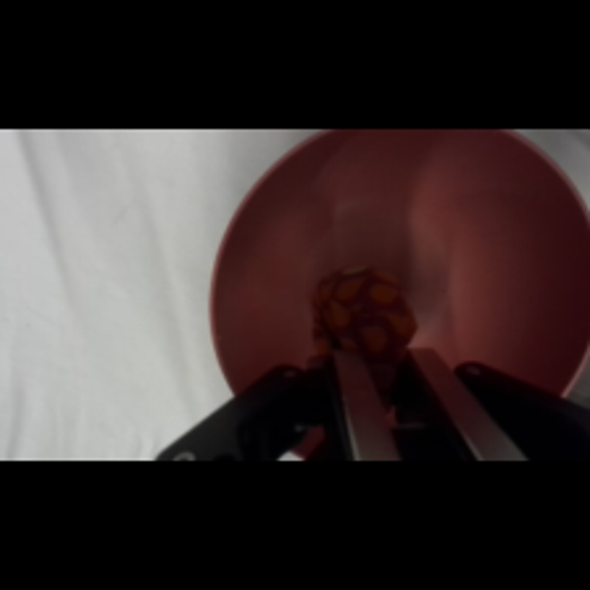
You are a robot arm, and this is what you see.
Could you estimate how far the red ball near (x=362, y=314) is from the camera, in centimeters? 12.3 cm
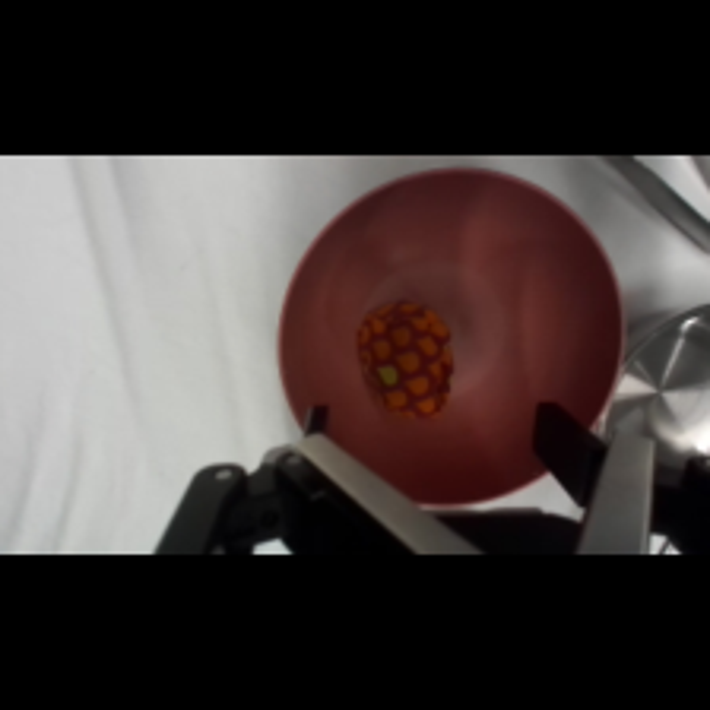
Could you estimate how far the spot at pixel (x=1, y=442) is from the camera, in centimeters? 27.4 cm
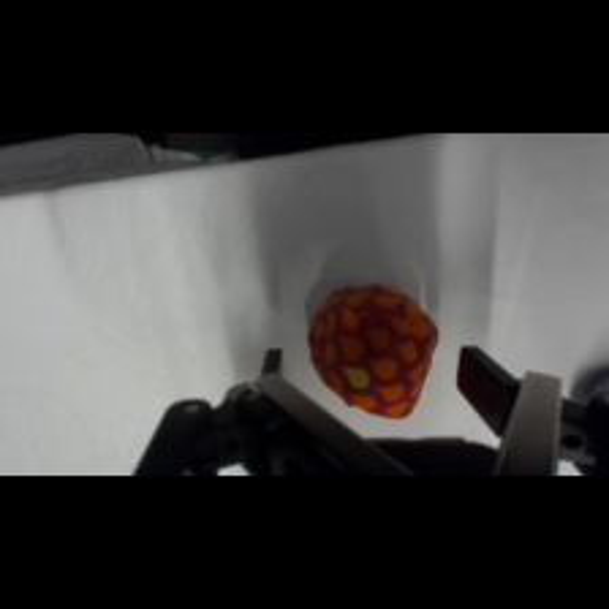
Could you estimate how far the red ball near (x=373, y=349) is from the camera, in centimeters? 14.6 cm
